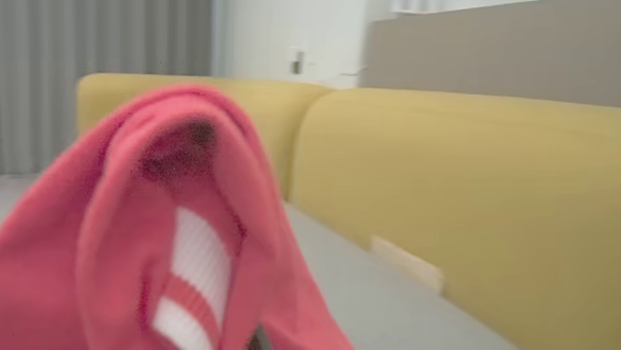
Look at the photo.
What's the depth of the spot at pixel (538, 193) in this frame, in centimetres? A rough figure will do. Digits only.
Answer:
88
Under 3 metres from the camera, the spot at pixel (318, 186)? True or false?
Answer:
True
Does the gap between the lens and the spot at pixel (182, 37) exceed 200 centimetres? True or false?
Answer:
True
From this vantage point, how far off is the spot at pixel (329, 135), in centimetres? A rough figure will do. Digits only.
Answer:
151
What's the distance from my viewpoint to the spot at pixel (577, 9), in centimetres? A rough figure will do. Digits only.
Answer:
123
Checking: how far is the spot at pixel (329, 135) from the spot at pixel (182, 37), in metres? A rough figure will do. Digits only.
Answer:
2.51
